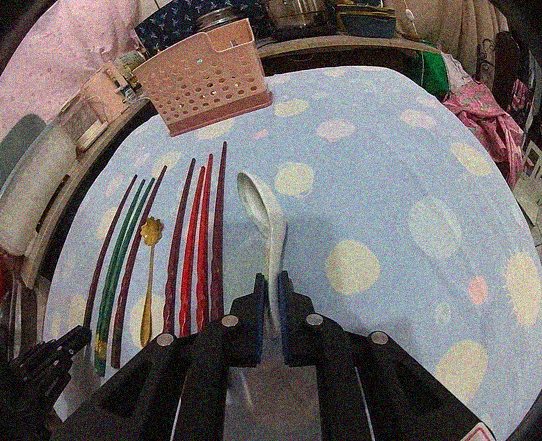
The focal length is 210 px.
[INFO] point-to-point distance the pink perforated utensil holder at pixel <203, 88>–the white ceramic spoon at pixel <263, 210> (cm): 23
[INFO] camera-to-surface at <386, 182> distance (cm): 15
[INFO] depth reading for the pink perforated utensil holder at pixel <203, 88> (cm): 25
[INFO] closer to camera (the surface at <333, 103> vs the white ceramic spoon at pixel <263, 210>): white ceramic spoon at pixel <263, 210>
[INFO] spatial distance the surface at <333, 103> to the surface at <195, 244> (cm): 24
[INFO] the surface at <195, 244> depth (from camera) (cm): 16
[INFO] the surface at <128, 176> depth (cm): 27
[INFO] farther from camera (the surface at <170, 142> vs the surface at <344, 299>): surface at <170, 142>
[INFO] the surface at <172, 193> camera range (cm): 21
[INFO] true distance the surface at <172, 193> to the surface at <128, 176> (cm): 14
